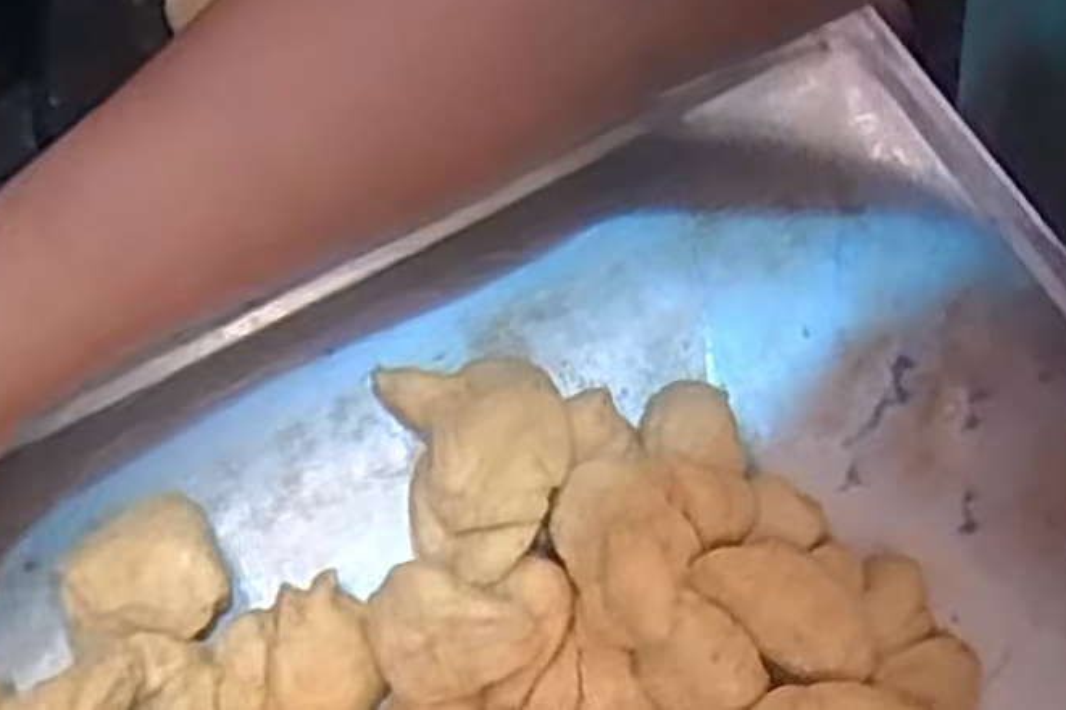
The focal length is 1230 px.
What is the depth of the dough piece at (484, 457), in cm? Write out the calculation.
Endpoints: (484, 358), (483, 585)
Real span ≈ 6.7 cm
Apparent span = √((484 − 483)² + (585 − 358)²) = 227 px
Depth = focal length × real span / apparent span = 1230 × 6.7 / 227 = 36.3 cm
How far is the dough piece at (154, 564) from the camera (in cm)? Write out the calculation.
Endpoints: (58, 576), (230, 577)
Real span ≈ 5.0 cm
Apparent span = √((230 − 58)² + (577 − 576)²) = 172 px
Depth = focal length × real span / apparent span = 1230 × 5.0 / 172 = 35.8 cm
